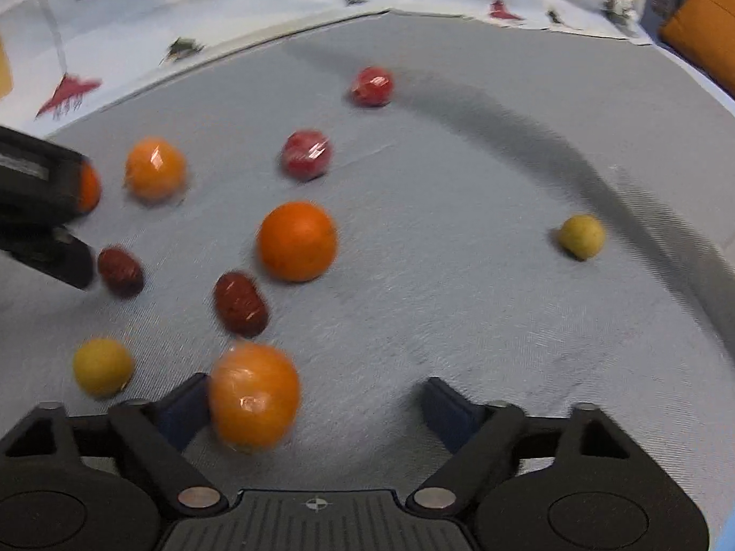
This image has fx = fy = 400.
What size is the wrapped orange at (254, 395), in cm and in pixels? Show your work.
True size ≈ 3.7 cm
Endpoints: (254, 343), (254, 450)
Size in the image = 450 - 343 = 107 px
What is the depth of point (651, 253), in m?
0.171
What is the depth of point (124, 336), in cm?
16.4
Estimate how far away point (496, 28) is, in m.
0.377
